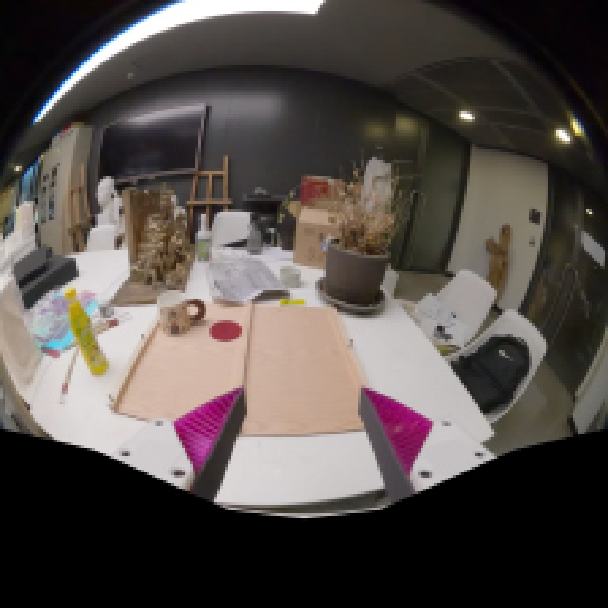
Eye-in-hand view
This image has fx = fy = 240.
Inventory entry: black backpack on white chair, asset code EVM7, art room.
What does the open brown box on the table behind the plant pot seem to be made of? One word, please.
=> Cardboard
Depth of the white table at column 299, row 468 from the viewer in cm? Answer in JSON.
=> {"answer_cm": 33.3}
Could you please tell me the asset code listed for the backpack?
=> The code is EVM7.
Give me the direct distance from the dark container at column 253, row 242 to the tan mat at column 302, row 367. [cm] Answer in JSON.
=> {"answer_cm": 82.2}
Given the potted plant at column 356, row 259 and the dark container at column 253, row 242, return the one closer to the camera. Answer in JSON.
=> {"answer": "potted plant"}
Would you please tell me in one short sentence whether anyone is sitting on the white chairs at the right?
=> No, nobody is sitting on them.
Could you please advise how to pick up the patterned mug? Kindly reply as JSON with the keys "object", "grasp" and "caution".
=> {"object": "patterned mug", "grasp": "hold it by the handle or gently around the body", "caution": "keep it upright in case there is liquid inside"}
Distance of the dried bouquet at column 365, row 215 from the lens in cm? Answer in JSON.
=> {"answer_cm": 81.0}
